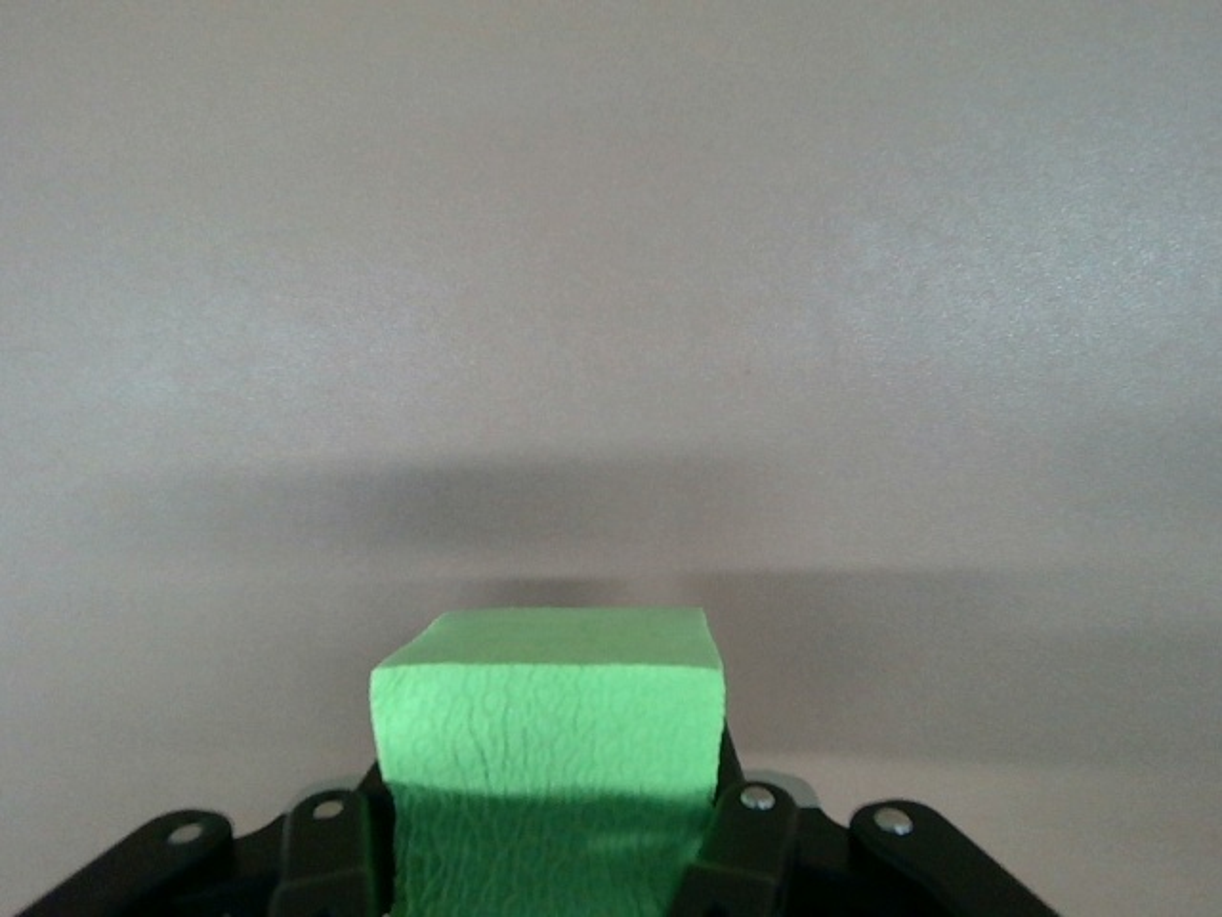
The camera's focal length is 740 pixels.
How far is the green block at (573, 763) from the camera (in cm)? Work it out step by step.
Actual size ≈ 5.5 cm
Opposite edges: (380, 763), (716, 763)
Size in pixels = 716 - 380 = 336 px
Distance = focal length · actual size / size in pixels = 740 · 5.5 / 336 = 12.1 cm
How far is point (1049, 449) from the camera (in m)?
0.224
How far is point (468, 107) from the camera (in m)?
0.248
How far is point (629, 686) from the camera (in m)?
0.117
